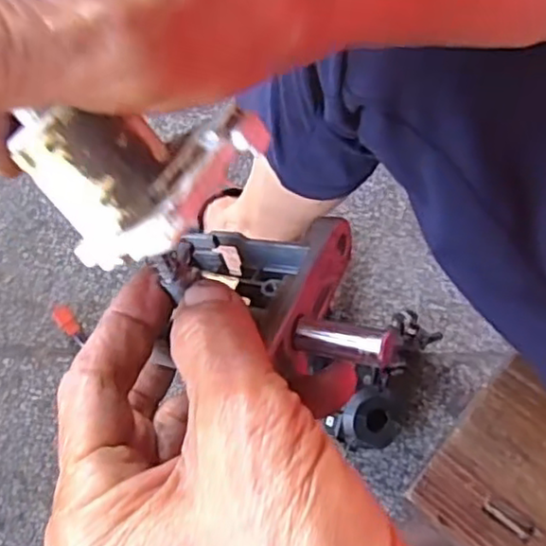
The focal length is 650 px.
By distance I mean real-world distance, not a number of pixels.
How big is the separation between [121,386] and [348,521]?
2.88 inches

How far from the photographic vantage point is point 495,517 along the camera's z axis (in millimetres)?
463

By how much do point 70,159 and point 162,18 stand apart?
3.6 centimetres

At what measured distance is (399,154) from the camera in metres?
0.361

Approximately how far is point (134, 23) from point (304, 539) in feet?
0.345

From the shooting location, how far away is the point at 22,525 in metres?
0.568

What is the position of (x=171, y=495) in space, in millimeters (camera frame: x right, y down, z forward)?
(-23, 50, 142)

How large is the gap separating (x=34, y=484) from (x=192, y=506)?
0.520 meters

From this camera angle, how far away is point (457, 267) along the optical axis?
392 millimetres

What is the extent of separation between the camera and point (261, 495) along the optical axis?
130mm

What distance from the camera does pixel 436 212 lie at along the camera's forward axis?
1.235 feet

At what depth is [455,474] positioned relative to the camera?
470 mm

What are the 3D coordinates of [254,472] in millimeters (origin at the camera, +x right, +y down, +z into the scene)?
(-4, 41, 133)

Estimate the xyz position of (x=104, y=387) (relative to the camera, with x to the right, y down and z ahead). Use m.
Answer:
(-0.045, 0.031, 0.167)

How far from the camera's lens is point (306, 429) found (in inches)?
5.50

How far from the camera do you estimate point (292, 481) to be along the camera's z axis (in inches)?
5.19
